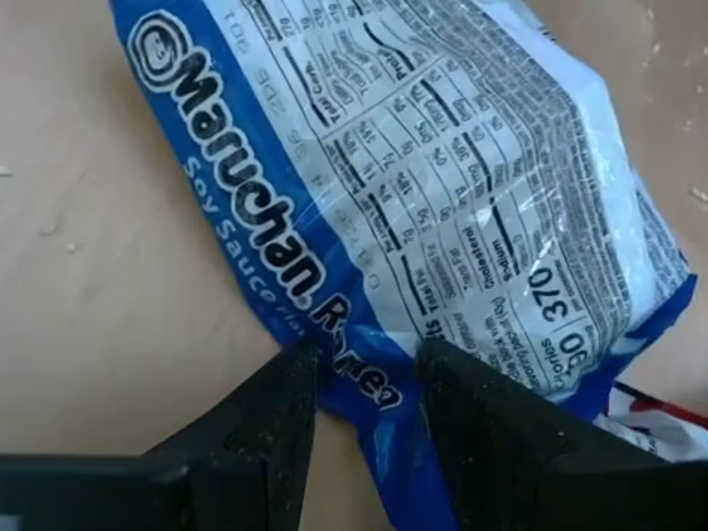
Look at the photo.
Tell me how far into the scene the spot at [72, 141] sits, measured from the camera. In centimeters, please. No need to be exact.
9
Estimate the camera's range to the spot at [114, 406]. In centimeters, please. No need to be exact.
9
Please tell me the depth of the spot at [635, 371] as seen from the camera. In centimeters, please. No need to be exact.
15
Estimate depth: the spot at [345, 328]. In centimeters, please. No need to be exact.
10
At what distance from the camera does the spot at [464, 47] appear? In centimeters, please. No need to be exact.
10
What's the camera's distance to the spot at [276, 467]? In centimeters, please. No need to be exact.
6
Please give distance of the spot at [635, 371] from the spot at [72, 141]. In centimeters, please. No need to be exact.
16
